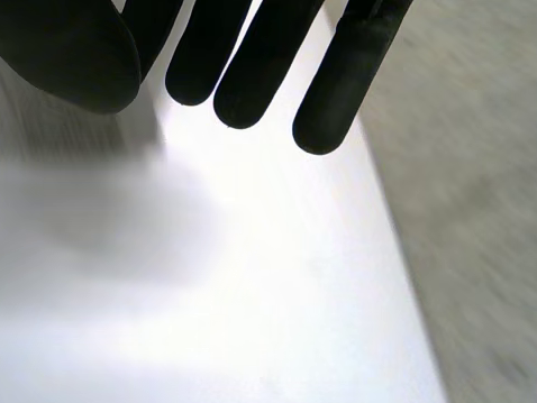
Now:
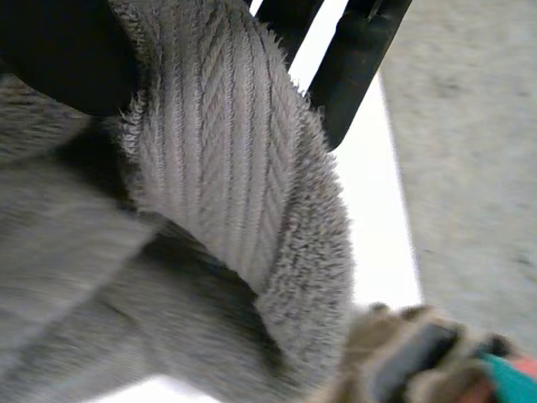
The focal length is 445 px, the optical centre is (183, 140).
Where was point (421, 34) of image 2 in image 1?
[470, 299]
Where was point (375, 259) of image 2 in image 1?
out of view
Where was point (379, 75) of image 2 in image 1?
[428, 340]
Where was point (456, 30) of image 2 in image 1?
[509, 301]
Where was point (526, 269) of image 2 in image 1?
out of view
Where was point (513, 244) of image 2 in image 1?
out of view
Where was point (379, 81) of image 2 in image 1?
[429, 348]
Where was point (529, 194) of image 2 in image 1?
out of view
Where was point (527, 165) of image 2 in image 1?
out of view
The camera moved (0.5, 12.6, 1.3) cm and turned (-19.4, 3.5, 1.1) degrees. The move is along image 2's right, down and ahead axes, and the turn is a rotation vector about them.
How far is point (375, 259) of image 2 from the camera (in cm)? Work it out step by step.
In image 1: out of view, so can't triangulate
Depth ≈ 41.6 cm
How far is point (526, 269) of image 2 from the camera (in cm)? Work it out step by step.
In image 1: out of view, so can't triangulate
Depth ≈ 46.3 cm
